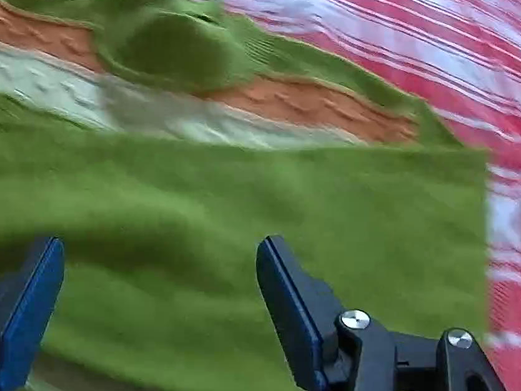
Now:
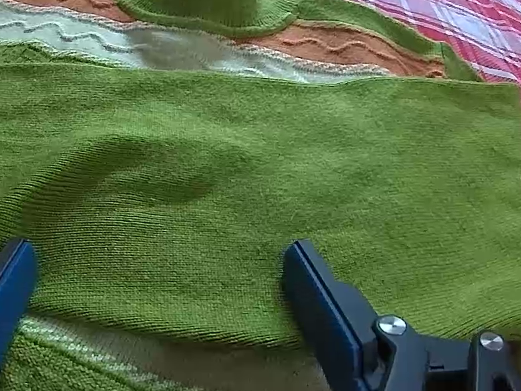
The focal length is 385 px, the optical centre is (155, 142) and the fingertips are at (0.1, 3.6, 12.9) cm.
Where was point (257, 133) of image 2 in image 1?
[208, 204]
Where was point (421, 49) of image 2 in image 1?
[394, 104]
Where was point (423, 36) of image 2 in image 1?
[397, 89]
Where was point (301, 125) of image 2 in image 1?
[251, 196]
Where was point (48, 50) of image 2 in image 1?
[25, 102]
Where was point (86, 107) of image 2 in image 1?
[52, 171]
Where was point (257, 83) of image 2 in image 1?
[213, 150]
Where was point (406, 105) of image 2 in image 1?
[360, 176]
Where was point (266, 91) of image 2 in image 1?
[221, 159]
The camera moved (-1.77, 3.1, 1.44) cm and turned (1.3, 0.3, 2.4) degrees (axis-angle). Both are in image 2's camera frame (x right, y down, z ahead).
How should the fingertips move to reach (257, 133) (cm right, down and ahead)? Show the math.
Match in image 1: (208, 204)
Lens distortion: small
Without the rotation = (208, 204) rotated by (-1.3, -0.3, -2.4) degrees = (209, 211)
Shift in y = 211 − 133 = 78 px
Pixels from centre = 211 − 142 = 69 px
Depth = (focal length × move down − pixels from centre × move ahead) / shift = (385 × 3.1 − 69 × 1.44) / 78 = (1193.5 − 99.36) / 78 = 1094.14 / 78 = 14.0 cm
Right of the camera = (x − centre x) × depth / focal length = (257 − 155) × 14.0 / 385 = 3.7 cm
Down from the camera = (y − centre y) × depth / focal length = (133 − 142) × 14.0 / 385 = -0.3 cm
From the fingertips = (right, down, depth) − fingertips = (3.7, -0.3, 14.0) − (0.1, 3.6, 12.9) = (3.6, -3.9, 1.1) cm
Would the fingertips close on that exact spot? no
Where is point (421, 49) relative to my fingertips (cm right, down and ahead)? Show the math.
Match in image 1: (394, 104)
Lens distortion: too large to triangulate
Estimated depth ≈ 18.6 cm
Right of the camera ≈ 16.0 cm
Down from the camera ≈ -5.6 cm
From the fingertips = (right, down, depth) − fingertips = (16.0, -5.6, 18.6) − (0.1, 3.6, 12.9) = (15.9, -9.2, 5.7) cm
Would the fingertips close on that exact spot? no
